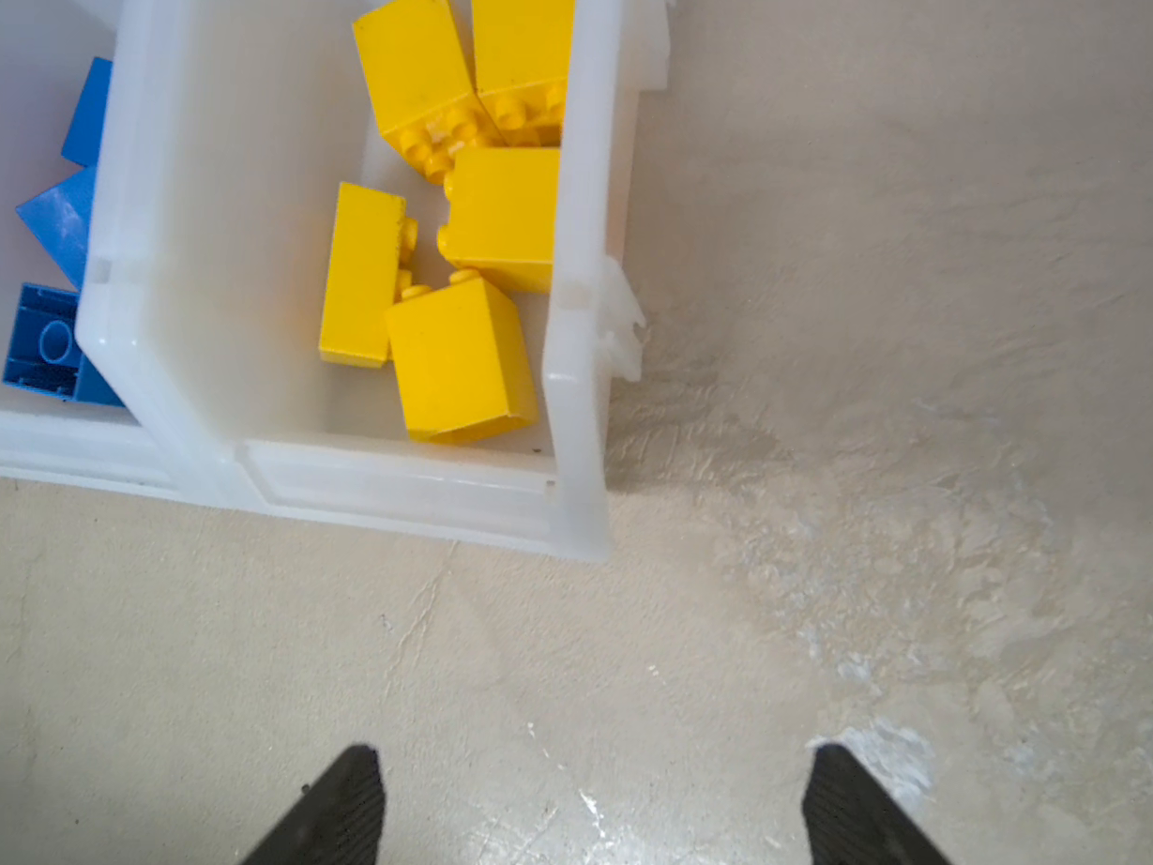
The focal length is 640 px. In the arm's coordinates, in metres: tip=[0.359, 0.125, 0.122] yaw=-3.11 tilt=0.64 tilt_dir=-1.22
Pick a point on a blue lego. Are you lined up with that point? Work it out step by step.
Blue lego: pixel (45, 364)
Where the gripper would land if lowered vertically: (669, 648)
Gap right in the image ≈ -0.204 m
Gap up in the image ≈ 0.088 m
Image right, in the arm's axes = (cos(yaw), sin(yaw)) = (cos(-3.11), sin(-3.11)) = (-1.000, -0.032)
Image up, in the arm's axes = (-sin(yaw), cos(yaw)) = (0.032, -1.000)
Move = gap right × image right + gap up × image up = -0.204 × (-1.000, -0.032) + 0.088 × (0.032, -1.000) = (0.207, -0.081) m
New position = tip + move = (0.359, 0.125) + (0.207, -0.081) = (0.566, 0.044) m
Distance to move = √(0.207² + (-0.081)²) = 0.222 m
Lined up (within 0.02 m)? 0.222 ≥ 0.02, so no
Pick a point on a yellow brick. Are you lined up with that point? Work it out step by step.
Yellow brick: pixel (502, 185)
Where the gripper would land if lowered vertically: (669, 648)
Gap right in the image ≈ -0.041 m
Gap up in the image ≈ 0.129 m
Image right, in the arm's axes = (cos(yaw), sin(yaw)) = (cos(-3.11), sin(-3.11)) = (-1.000, -0.032)
Image up, in the arm's axes = (-sin(yaw), cos(yaw)) = (0.032, -1.000)
Move = gap right × image right + gap up × image up = -0.041 × (-1.000, -0.032) + 0.129 × (0.032, -1.000) = (0.045, -0.128) m
New position = tip + move = (0.359, 0.125) + (0.045, -0.128) = (0.404, -0.003) m
Distance to move = √(0.045² + (-0.128)²) = 0.136 m
Lined up (within 0.02 m)? 0.136 ≥ 0.02, so no
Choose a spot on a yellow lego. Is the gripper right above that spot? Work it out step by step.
Yellow lego: pixel (432, 118)
Where the gripper would land if lowered vertically: (669, 648)
Gap right in the image ≈ -0.064 m
Gap up in the image ≈ 0.152 m
Image right, in the arm's axes = (cos(yaw), sin(yaw)) = (cos(-3.11), sin(-3.11)) = (-1.000, -0.032)
Image up, in the arm's axes = (-sin(yaw), cos(yaw)) = (0.032, -1.000)
Move = gap right × image right + gap up × image up = -0.064 × (-1.000, -0.032) + 0.152 × (0.032, -1.000) = (0.069, -0.150) m
New position = tip + move = (0.359, 0.125) + (0.069, -0.150) = (0.428, -0.025) m
Distance to move = √(0.069² + (-0.150)²) = 0.165 m
Lined up (within 0.02 m)? 0.165 ≥ 0.02, so no
